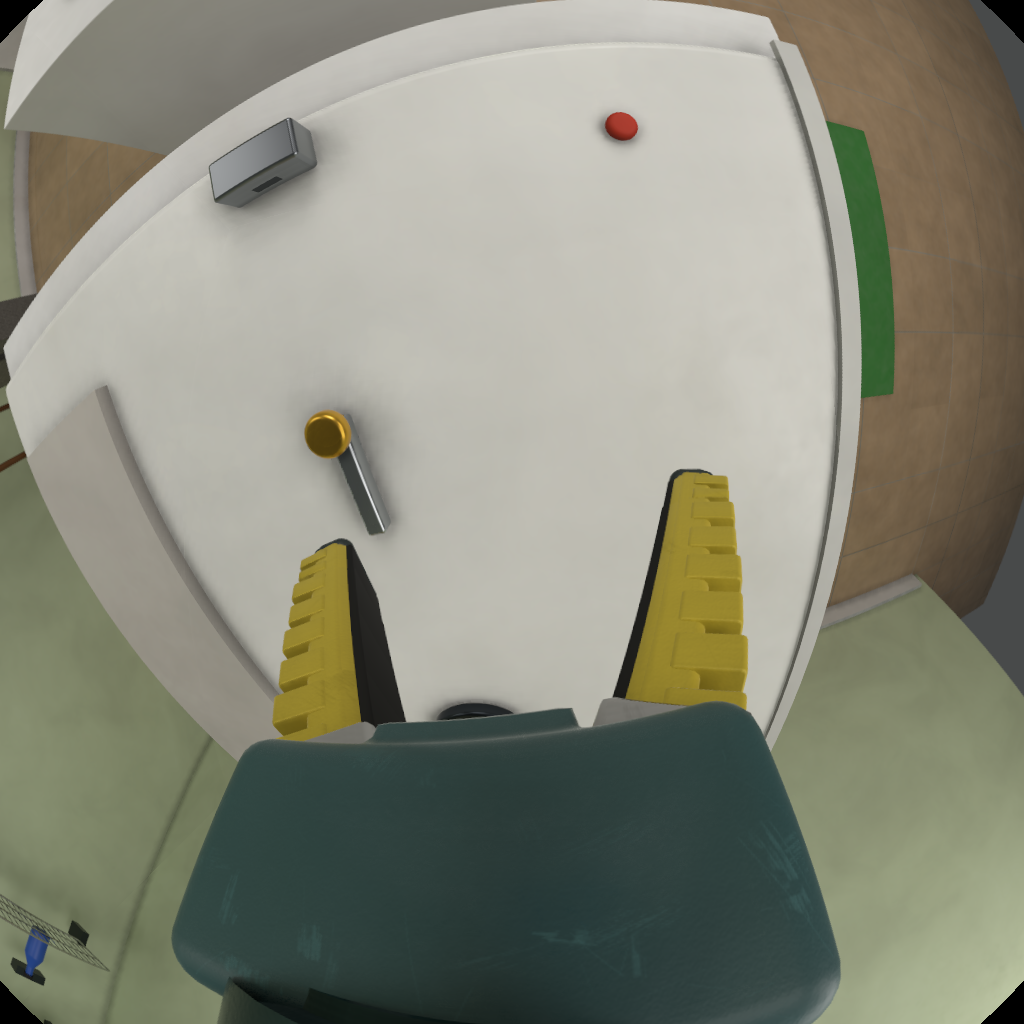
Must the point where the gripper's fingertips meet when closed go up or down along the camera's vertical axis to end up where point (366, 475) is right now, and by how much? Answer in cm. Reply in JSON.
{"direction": "up", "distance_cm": 3.3}

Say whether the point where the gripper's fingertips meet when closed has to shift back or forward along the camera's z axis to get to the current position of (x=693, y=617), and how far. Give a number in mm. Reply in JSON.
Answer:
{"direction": "back", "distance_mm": 70}

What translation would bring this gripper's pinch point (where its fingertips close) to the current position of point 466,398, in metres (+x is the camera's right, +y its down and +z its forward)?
(-0.026, -0.075, 0.094)

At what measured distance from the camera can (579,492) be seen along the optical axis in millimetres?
261

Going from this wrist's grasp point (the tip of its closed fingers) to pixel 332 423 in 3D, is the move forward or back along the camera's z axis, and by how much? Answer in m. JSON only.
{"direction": "forward", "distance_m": 0.070}

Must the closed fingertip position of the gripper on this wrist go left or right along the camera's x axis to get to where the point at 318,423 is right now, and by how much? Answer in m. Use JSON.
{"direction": "left", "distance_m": 0.106}

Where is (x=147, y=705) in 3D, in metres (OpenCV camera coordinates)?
(-1.689, 0.897, 1.266)

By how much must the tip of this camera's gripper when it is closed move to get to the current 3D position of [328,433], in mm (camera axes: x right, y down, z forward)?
(-101, -53, 72)

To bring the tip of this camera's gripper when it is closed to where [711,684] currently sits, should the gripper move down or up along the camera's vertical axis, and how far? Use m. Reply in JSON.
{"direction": "down", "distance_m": 0.019}

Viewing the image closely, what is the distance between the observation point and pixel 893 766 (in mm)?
789

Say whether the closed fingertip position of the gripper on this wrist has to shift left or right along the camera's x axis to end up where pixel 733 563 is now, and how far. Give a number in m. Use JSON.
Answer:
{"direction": "right", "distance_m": 0.047}

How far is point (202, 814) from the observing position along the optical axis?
1161 mm

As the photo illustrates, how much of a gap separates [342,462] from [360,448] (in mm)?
14

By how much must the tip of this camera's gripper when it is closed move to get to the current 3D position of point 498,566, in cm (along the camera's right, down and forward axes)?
(-0.9, 2.8, 14.8)

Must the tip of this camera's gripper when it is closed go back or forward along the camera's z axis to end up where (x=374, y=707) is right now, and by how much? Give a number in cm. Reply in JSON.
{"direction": "back", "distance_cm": 6.6}

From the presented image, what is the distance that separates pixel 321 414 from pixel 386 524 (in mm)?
85

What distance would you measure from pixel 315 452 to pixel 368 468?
40 mm

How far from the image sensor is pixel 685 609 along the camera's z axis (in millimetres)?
72

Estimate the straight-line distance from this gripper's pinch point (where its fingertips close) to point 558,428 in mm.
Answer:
121

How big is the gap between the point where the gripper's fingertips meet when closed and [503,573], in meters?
0.155
